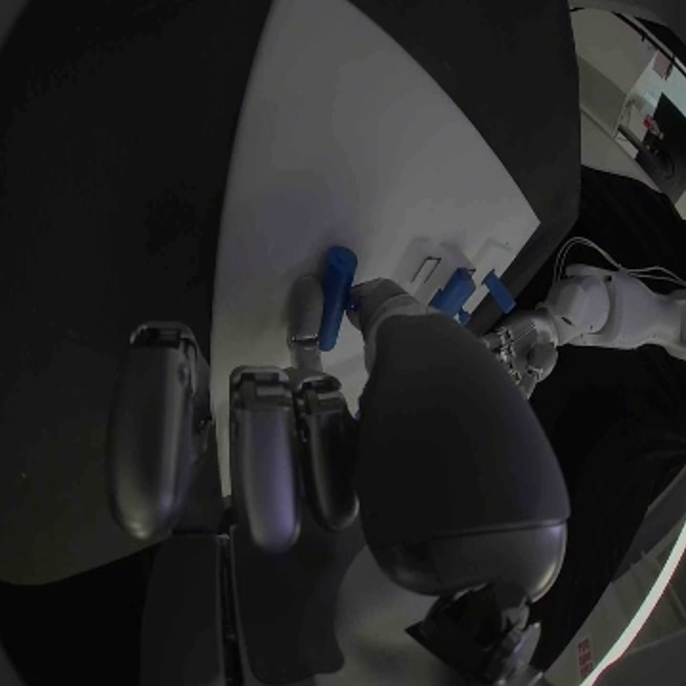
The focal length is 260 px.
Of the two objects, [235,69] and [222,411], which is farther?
[222,411]

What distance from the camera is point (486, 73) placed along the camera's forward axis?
8.4 cm

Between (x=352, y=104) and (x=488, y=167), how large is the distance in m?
0.114

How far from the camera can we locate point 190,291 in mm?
89

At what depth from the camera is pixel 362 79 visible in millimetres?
65

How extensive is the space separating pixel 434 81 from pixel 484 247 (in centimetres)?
17.8

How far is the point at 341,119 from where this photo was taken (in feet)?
0.238

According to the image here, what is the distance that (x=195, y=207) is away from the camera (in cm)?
7.0

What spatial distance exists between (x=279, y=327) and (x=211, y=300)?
0.136 feet

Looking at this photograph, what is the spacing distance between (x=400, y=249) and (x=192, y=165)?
0.380 feet

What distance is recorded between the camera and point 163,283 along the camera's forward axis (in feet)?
0.262

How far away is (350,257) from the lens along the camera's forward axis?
115 mm

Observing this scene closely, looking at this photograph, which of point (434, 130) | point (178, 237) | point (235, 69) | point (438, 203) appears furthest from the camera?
point (438, 203)

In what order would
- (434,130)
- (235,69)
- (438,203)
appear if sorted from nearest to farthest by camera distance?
(235,69), (434,130), (438,203)

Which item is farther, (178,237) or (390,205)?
(390,205)

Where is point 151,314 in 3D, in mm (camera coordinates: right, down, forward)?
(-74, -9, 84)

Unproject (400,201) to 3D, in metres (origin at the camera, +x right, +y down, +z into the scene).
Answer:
(0.027, -0.055, 0.117)

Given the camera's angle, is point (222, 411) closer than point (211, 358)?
No

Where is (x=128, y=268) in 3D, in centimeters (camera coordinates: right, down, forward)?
(-7.1, -1.9, 6.7)

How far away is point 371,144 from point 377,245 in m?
0.050

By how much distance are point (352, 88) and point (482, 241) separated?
0.193 meters

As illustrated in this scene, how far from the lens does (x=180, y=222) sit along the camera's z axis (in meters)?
0.070

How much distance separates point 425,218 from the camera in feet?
0.455
